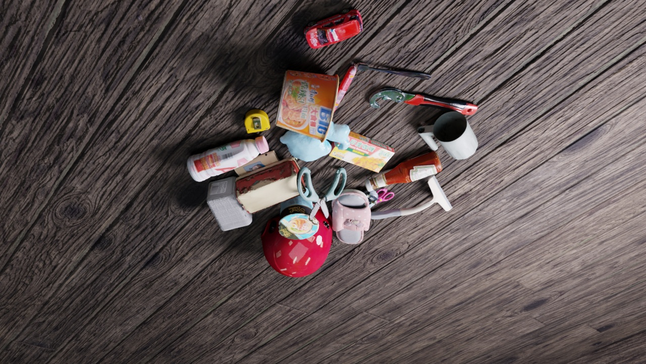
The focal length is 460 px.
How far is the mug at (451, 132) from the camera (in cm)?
114.8
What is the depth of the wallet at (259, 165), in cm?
120.4
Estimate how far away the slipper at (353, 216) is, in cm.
134.3
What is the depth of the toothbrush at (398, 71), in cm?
103.3
